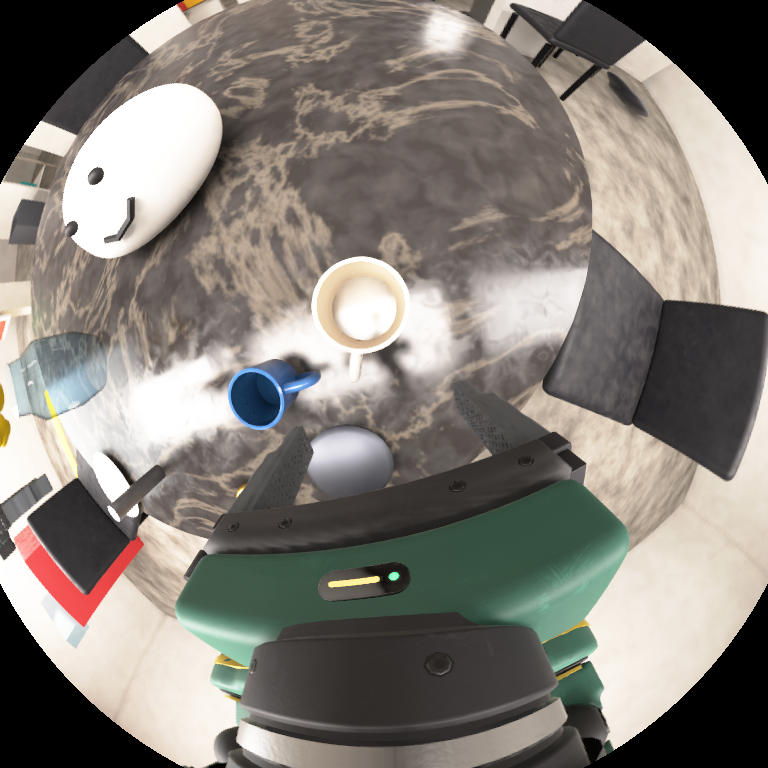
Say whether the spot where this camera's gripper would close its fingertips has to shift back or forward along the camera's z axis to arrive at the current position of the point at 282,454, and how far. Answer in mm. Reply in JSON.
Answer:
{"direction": "back", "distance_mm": 43}

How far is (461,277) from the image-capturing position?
30.4 centimetres

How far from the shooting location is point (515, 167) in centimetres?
25.8

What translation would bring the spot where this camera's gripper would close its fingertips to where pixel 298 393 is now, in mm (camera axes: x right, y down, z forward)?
(-109, -13, 144)

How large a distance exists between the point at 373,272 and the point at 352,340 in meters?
0.08

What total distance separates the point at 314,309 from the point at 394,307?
113mm

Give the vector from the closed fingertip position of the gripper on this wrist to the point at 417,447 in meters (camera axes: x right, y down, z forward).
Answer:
(0.050, 0.064, 0.177)

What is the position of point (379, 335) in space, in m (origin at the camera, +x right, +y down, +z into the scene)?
(-0.005, -0.059, 0.314)

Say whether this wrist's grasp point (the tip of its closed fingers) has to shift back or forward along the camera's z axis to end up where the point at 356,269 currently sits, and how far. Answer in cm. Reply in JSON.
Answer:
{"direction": "forward", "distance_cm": 6.8}

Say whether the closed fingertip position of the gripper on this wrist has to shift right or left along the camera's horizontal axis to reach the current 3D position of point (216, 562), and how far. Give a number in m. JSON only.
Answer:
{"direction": "left", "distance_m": 0.044}

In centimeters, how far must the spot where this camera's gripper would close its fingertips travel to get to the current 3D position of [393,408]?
16.2

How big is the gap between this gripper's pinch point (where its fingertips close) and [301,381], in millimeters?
120

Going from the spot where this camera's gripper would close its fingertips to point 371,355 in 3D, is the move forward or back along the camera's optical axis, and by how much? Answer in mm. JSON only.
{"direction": "forward", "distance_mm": 142}

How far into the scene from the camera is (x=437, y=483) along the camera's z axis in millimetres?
67

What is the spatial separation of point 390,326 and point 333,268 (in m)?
0.11

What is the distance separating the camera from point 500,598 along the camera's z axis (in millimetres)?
30

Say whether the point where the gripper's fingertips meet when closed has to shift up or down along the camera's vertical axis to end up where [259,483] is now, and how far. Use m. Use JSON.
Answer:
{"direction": "down", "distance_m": 0.023}

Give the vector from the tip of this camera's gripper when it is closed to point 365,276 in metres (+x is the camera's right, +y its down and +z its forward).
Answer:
(-0.020, -0.155, 0.111)

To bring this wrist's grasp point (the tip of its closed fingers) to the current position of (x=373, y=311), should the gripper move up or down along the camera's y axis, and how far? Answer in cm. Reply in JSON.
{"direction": "up", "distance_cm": 11.3}

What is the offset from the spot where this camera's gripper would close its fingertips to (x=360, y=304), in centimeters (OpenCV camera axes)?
(-2.6, -12.1, 12.0)
